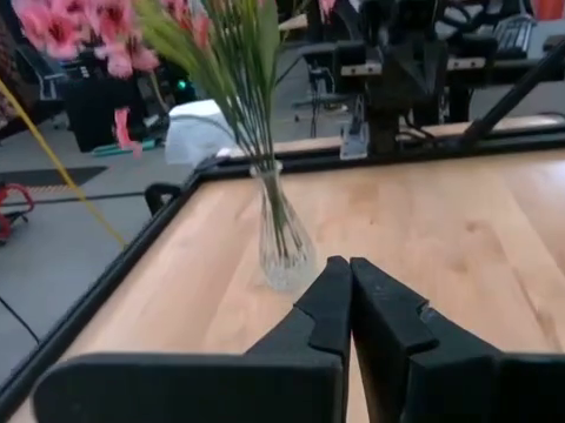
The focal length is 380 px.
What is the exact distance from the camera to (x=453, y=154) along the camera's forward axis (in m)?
0.647

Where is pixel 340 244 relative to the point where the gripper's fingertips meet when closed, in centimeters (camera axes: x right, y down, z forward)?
(5.8, 2.4, 39.4)

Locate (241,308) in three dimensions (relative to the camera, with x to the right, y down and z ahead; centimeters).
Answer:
(-4.5, 11.0, 43.5)

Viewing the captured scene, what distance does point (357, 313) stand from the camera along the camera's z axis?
3.54 inches

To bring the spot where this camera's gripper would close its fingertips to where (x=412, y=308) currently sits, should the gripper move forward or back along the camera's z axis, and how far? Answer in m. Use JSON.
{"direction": "back", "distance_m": 0.037}

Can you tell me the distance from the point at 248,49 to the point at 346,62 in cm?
16.6

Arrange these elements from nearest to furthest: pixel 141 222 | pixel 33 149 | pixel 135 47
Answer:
pixel 135 47, pixel 141 222, pixel 33 149

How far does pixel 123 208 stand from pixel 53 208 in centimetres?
68.2

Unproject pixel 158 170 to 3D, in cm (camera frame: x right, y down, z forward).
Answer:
(-107.4, -35.3, 343.2)

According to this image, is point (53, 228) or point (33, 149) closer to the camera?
point (53, 228)

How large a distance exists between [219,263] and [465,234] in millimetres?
323

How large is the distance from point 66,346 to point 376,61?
18.96 inches

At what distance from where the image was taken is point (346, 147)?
72.6 centimetres

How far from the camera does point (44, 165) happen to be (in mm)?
4236

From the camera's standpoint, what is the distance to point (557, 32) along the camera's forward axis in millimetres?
1016

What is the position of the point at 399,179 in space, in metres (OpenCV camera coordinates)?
(0.197, -0.054, 0.626)

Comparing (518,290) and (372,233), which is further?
(372,233)

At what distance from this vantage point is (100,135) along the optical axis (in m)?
4.135

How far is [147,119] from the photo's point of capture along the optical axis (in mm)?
4237

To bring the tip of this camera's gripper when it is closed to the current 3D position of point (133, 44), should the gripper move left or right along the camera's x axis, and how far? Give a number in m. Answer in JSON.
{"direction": "left", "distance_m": 0.109}

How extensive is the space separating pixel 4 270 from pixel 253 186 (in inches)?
93.97

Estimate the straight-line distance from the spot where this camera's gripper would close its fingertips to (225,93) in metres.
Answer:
0.270

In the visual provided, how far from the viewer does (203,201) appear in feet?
2.296

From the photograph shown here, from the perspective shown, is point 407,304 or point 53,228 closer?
point 407,304

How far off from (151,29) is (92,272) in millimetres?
2233

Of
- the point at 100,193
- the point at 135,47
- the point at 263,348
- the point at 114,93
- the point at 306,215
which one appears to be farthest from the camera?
the point at 114,93

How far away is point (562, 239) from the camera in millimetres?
419
